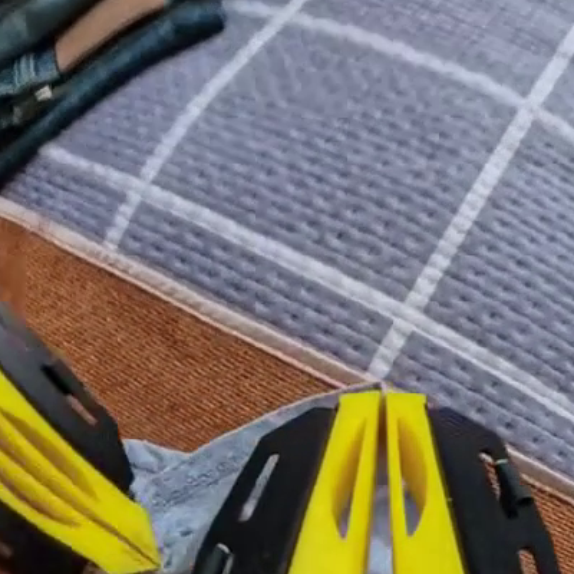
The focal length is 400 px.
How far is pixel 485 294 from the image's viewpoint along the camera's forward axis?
245 mm

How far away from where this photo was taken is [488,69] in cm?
28.1

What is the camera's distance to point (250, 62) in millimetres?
322

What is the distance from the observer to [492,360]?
23.4cm

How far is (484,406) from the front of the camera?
0.23 m

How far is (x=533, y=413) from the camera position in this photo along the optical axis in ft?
0.72

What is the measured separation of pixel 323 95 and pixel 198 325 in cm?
19.1

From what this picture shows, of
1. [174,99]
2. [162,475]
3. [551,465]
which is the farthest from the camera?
[174,99]

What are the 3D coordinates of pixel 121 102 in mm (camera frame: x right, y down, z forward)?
(-149, -164, 338)

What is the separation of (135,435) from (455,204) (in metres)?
0.28

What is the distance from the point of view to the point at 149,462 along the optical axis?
0.26 metres

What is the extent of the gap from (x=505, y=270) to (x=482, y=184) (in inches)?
2.53

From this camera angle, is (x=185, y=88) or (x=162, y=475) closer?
(x=162, y=475)

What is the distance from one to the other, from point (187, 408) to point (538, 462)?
24.6cm

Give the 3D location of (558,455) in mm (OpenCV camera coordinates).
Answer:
(181, 107, 210)

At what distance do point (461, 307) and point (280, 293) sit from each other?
11.9cm

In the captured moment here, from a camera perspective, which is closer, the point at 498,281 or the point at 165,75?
the point at 498,281

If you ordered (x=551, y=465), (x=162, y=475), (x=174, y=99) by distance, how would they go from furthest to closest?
(x=174, y=99) → (x=162, y=475) → (x=551, y=465)

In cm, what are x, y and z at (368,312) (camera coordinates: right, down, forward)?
(5.2, 1.5, 25.7)

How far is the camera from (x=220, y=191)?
0.973 ft

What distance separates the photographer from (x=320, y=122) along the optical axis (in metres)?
0.30

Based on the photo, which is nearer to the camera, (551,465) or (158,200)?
(551,465)

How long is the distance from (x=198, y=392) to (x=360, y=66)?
0.27m
